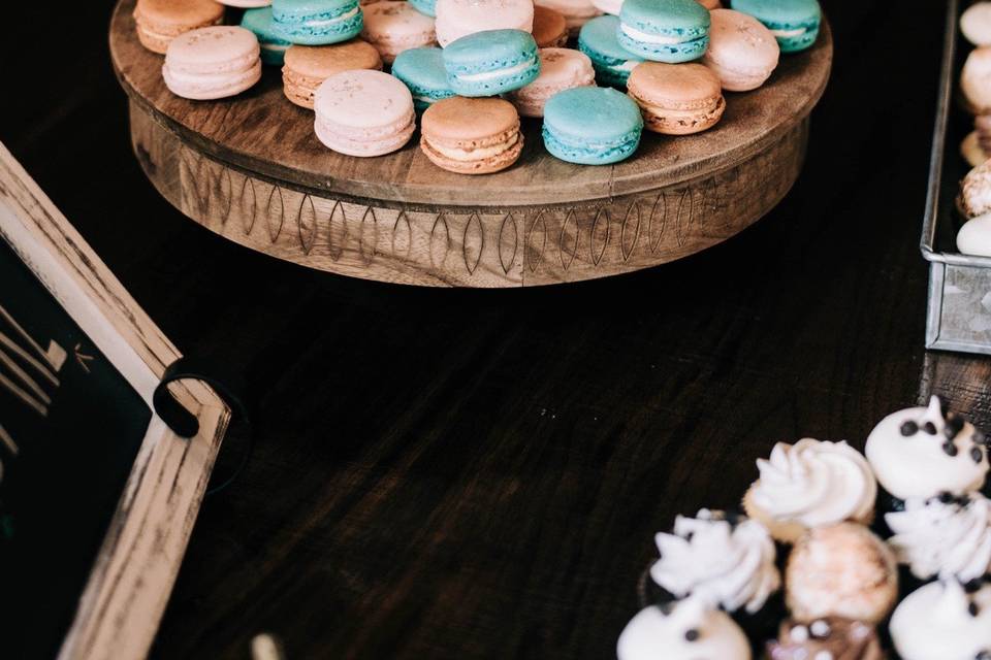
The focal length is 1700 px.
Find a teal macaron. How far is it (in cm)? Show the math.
Position in the image: (592, 126)
Endpoints: (544, 124), (642, 127)
Apparent size = √((642 - 544)² + (127 - 124)²) = 98 px
True size ≈ 4.2 cm
Depth = focal length · true size / apparent size = 1700 · 4.2 / 98 = 72.9 cm
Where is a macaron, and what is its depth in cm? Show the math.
Position in the image: (472, 135)
Endpoints: (420, 132), (522, 137)
Apparent size = √((522 - 420)² + (137 - 132)²) = 102 px
True size ≈ 4.4 cm
Depth = focal length · true size / apparent size = 1700 · 4.4 / 102 = 73.3 cm
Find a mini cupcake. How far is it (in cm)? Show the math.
Position in the image: (811, 488)
Endpoints: (743, 500), (873, 477)
Apparent size = √((873 - 743)² + (500 - 477)²) = 132 px
True size ≈ 5.0 cm
Depth = focal length · true size / apparent size = 1700 · 5.0 / 132 = 64.4 cm
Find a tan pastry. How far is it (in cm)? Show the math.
Position in the image: (840, 574)
Endpoints: (785, 575), (897, 574)
Apparent size = √((897 - 785)² + (575 - 574)²) = 112 px
True size ≈ 4.1 cm
Depth = focal length · true size / apparent size = 1700 · 4.1 / 112 = 62.2 cm
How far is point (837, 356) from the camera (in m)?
0.769
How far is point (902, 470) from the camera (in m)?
0.648
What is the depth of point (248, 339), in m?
0.778
